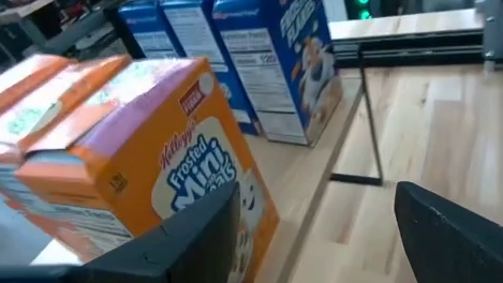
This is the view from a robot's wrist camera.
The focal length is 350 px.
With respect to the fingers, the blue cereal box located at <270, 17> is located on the left.
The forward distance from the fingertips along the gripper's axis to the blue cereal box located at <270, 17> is 0.115 m.
